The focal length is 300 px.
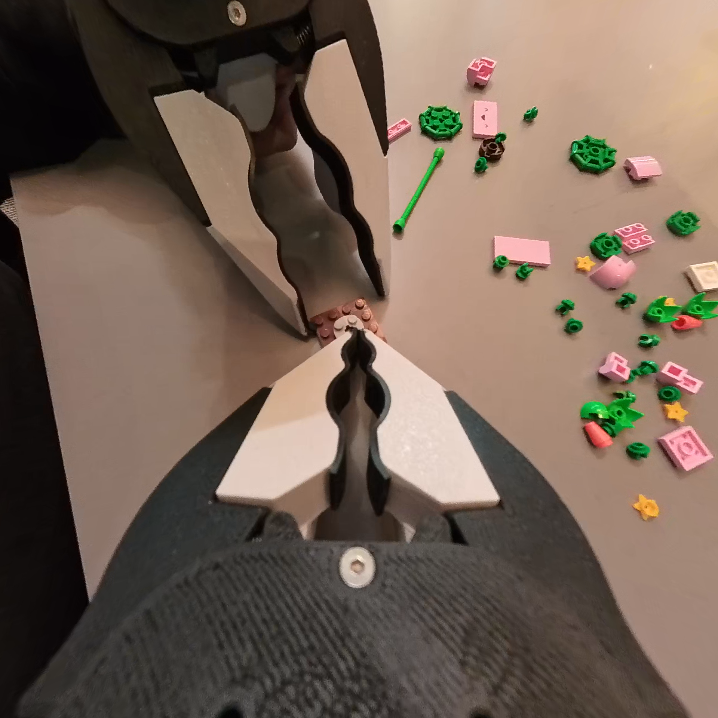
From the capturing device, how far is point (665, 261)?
0.18 meters

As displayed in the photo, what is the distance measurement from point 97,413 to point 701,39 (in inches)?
19.75

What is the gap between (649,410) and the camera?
153mm

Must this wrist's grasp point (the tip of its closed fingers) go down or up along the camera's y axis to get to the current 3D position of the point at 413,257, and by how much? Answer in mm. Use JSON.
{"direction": "up", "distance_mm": 46}

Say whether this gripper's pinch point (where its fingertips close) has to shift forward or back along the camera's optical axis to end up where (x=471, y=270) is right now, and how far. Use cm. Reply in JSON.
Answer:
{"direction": "forward", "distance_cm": 2.4}

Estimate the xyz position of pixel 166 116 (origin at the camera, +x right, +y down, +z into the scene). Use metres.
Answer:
(-0.066, -0.084, 0.104)

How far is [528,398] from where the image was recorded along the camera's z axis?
155 millimetres

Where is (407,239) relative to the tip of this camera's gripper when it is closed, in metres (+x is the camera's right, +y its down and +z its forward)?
(0.030, -0.058, 0.030)

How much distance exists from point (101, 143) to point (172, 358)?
16.9 cm

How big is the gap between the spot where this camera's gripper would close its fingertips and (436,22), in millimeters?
280

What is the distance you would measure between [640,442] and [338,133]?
0.659 ft

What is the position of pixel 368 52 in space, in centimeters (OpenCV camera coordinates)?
(0.4, -11.9, 11.7)

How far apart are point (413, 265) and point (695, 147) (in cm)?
22.0

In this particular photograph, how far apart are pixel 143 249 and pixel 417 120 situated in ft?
0.66

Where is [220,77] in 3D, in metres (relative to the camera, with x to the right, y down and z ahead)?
(-0.054, -0.110, 0.118)

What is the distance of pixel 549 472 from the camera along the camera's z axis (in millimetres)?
144

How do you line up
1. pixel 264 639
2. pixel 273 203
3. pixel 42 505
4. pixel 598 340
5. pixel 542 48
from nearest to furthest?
1. pixel 264 639
2. pixel 42 505
3. pixel 598 340
4. pixel 273 203
5. pixel 542 48

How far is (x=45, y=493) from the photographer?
0.437 ft

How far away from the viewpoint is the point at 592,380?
0.518 feet

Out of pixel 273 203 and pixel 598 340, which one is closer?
pixel 598 340

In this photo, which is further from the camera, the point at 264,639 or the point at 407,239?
the point at 407,239

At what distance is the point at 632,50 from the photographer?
236 millimetres

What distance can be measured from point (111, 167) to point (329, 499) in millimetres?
252

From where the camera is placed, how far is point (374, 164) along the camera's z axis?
0.436ft

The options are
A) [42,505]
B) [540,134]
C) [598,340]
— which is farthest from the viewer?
[540,134]

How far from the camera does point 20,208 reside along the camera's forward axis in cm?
18.5

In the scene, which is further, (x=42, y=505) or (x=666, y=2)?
(x=666, y=2)
